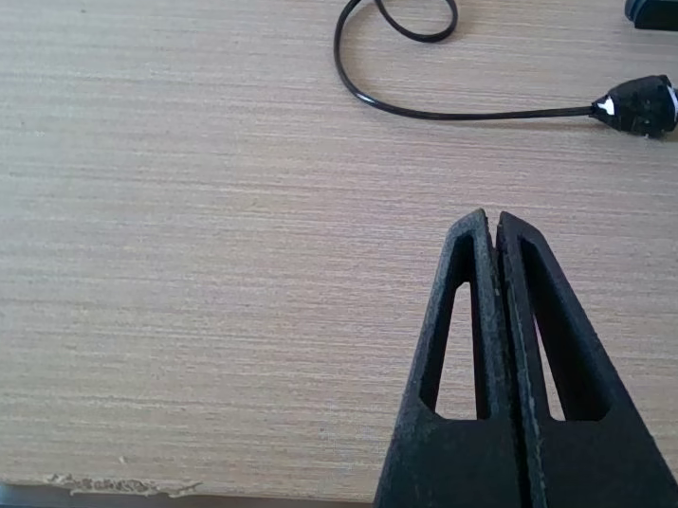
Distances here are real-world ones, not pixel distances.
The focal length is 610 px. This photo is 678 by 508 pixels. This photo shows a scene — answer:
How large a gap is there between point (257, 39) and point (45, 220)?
16.4cm

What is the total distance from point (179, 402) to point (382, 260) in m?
0.114

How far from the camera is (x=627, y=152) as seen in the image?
0.336 m

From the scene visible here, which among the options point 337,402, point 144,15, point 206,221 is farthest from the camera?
point 144,15

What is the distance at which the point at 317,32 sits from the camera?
15.67 inches

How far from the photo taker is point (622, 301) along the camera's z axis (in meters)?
0.290

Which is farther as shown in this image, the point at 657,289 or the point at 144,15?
the point at 144,15

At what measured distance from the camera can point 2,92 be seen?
38.6 centimetres

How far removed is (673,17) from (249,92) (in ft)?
0.924

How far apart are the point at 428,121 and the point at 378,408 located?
171 mm

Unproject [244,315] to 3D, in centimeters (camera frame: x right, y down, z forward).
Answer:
(-4.3, 2.9, 30.4)

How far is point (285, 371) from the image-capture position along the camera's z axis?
0.944 ft

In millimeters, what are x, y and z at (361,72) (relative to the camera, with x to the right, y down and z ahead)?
(15, -112, 378)

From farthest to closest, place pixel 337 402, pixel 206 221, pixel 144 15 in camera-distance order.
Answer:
pixel 144 15
pixel 206 221
pixel 337 402

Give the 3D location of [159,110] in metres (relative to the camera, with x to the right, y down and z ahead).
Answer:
(-0.100, -0.083, 0.372)

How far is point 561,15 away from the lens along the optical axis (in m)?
0.396

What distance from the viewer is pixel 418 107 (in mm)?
362

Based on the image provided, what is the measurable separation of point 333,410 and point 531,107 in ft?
0.701

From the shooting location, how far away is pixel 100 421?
0.286 metres

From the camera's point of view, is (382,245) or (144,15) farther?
(144,15)

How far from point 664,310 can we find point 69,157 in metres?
0.325

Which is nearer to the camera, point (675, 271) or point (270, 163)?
point (675, 271)

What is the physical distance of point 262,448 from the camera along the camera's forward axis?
0.892ft
